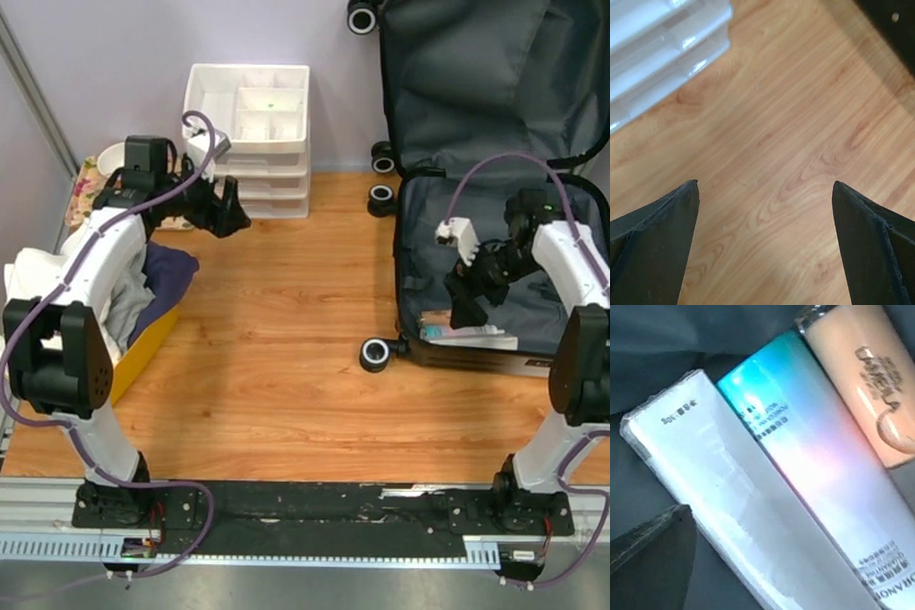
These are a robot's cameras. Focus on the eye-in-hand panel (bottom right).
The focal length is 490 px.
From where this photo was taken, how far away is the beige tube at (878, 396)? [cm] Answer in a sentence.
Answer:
The estimated depth of the beige tube at (878, 396) from the camera is 18.1 centimeters.
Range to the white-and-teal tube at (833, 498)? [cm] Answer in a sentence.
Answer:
From the lens, the white-and-teal tube at (833, 498) is about 19.5 centimeters away.
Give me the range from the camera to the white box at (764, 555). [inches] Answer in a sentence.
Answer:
The white box at (764, 555) is at a depth of 7.5 inches.
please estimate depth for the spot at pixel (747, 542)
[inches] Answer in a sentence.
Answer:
In camera coordinates, the spot at pixel (747, 542) has a depth of 7.4 inches.
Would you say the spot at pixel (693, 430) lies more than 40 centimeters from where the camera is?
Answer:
Nope.
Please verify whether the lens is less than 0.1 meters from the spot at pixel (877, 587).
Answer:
Nope.
